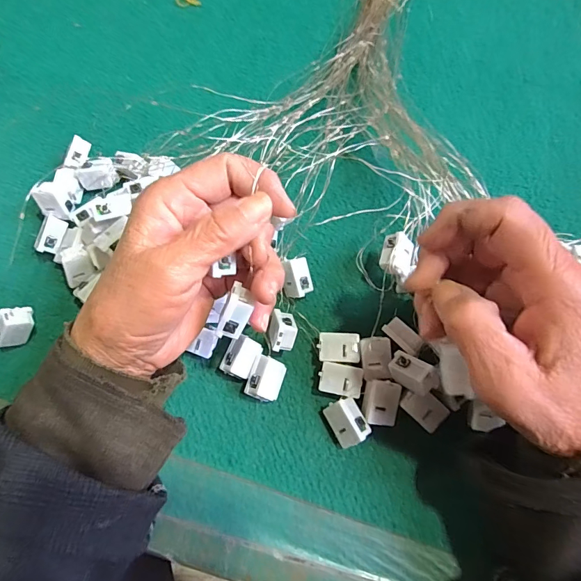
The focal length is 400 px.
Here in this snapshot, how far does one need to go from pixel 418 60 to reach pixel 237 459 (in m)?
0.36

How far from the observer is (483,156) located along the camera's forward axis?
1.077 feet

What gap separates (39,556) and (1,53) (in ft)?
1.31

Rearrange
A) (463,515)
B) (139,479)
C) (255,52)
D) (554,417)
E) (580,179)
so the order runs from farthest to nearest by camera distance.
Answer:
1. (255,52)
2. (580,179)
3. (463,515)
4. (139,479)
5. (554,417)

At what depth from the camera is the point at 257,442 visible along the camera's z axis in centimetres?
25.9

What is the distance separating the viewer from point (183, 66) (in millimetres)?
352

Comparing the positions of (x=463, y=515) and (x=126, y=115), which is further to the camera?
(x=126, y=115)

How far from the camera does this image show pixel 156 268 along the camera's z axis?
170mm

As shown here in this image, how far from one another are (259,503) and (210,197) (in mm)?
187

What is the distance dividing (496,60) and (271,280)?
0.33 m

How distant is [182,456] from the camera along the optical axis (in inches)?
10.07

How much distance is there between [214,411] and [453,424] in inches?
6.22

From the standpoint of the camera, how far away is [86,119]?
0.33 meters

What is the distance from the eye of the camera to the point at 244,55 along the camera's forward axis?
0.36 m

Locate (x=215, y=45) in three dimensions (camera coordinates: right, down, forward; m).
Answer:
(-0.070, -0.227, 0.362)

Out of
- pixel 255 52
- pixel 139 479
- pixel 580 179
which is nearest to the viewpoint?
pixel 139 479

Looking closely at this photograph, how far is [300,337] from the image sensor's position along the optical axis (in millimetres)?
279

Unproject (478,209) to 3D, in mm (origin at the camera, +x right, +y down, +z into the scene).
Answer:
(83, -36, 177)

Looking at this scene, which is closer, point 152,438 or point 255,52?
point 152,438

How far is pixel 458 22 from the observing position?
375 millimetres

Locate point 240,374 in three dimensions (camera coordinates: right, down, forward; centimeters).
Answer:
(-3.3, 5.4, 25.7)

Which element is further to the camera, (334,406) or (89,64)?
(89,64)

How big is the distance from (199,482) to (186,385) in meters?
0.06
